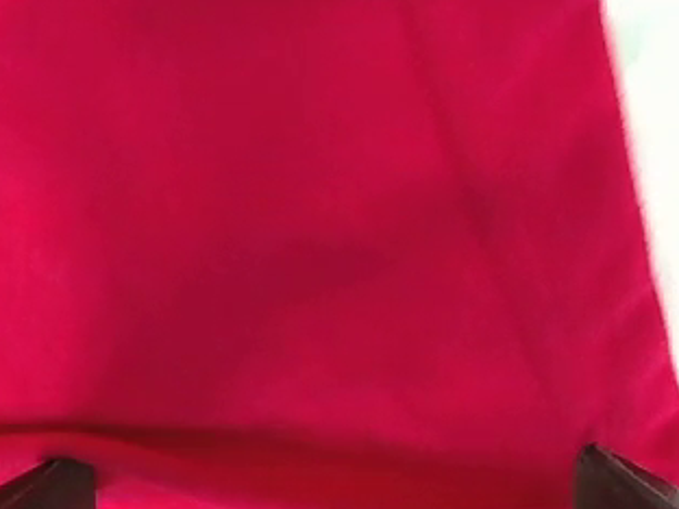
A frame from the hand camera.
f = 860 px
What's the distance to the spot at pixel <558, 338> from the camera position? Around 13.9 cm
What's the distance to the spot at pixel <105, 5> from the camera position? Around 11.2 cm
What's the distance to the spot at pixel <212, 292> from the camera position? Around 13.1 cm
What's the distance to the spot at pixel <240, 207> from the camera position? Around 12.6 cm
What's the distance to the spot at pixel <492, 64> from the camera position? Around 11.9 cm
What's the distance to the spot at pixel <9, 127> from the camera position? Around 11.8 cm
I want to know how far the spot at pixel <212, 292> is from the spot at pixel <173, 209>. Around 1.4 cm
